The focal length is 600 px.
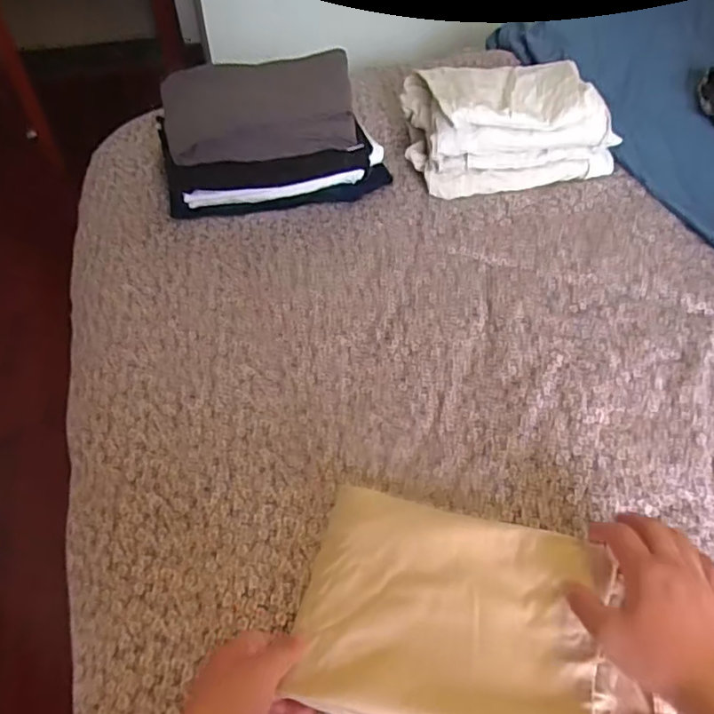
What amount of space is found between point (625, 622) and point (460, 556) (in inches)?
5.15

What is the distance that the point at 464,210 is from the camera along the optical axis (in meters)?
0.837

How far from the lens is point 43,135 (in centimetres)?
164.0

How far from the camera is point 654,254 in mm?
775

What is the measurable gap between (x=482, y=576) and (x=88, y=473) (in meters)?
0.397

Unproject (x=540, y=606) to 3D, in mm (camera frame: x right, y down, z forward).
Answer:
(141, 192, 459)

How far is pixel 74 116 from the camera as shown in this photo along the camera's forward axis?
5.517 feet

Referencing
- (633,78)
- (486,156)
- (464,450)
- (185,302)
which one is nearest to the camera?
(464,450)

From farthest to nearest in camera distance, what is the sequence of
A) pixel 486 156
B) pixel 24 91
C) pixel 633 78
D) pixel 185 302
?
1. pixel 24 91
2. pixel 633 78
3. pixel 486 156
4. pixel 185 302

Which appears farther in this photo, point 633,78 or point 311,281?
point 633,78

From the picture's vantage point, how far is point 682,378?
652 millimetres

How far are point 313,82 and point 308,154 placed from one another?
10.1 centimetres

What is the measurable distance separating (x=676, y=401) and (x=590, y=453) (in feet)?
0.419

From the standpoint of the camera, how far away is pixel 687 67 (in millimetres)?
988

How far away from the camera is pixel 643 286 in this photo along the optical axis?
74.2cm

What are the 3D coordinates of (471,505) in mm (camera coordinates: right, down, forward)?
(107, 139, 557)

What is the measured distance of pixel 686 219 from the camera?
0.813 metres

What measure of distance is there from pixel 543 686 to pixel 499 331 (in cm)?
37.6

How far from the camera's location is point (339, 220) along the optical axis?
32.51 inches

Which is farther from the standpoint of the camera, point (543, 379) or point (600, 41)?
point (600, 41)

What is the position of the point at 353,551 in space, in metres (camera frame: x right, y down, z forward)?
(-0.003, 0.160, 0.488)

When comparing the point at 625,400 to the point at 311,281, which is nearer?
the point at 625,400

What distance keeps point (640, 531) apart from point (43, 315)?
4.734 ft
